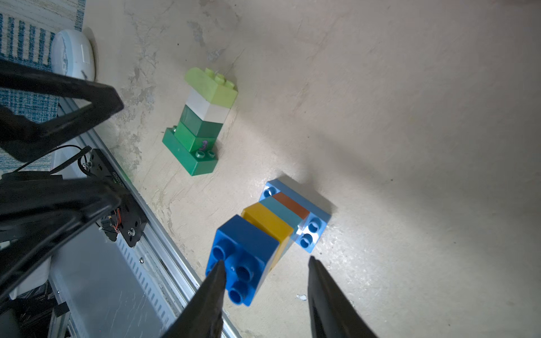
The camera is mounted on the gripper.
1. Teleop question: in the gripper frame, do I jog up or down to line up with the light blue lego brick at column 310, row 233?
You'd move down.
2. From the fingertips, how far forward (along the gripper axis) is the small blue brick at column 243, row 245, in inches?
About 0.3 inches, forward only.
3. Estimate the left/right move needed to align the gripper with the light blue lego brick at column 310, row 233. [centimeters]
3.6 centimeters right or so.
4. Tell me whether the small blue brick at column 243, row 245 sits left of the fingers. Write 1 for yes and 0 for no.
1
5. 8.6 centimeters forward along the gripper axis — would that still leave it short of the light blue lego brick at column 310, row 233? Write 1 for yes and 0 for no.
0
